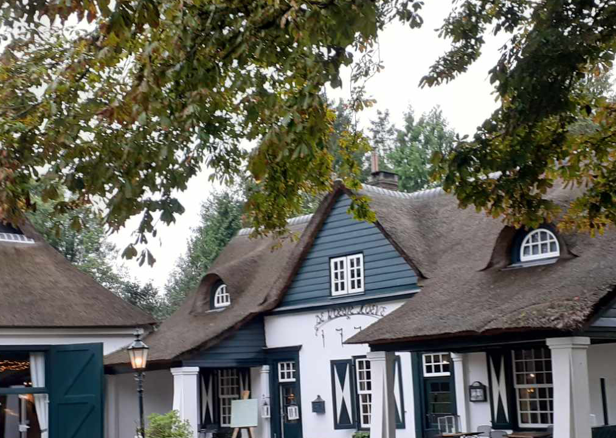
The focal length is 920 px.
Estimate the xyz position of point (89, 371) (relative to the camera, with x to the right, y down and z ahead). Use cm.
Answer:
(-615, 433, 2629)

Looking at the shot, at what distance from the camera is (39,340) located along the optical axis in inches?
1020

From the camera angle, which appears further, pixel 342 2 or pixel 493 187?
pixel 493 187

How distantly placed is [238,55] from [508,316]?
917 cm

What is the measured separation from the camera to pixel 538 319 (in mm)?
15381

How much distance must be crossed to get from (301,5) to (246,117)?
1242 mm

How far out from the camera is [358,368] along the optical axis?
23.2 m

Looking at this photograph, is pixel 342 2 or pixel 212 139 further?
pixel 212 139

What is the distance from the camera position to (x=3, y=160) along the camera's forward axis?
9.21 meters

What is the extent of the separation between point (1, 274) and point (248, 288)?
7.08 meters

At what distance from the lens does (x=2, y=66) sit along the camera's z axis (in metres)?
10.2

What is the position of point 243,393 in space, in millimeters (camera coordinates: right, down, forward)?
(-1838, 4998, 26410)

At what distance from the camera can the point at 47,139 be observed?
9318mm

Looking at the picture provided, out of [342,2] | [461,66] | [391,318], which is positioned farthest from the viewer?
[391,318]

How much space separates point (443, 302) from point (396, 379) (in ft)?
12.5

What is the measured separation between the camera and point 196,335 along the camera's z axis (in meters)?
26.2

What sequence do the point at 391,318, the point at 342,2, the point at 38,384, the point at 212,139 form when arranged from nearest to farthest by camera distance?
the point at 342,2 < the point at 212,139 < the point at 391,318 < the point at 38,384

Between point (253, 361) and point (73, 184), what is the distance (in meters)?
17.1

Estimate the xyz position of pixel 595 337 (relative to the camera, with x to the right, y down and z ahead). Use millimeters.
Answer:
(5069, 2093, 15974)

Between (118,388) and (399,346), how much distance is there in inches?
505

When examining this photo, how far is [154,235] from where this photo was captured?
9.17 m

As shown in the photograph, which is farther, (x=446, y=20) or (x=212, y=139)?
(x=446, y=20)

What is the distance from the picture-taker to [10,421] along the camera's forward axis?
30612 mm
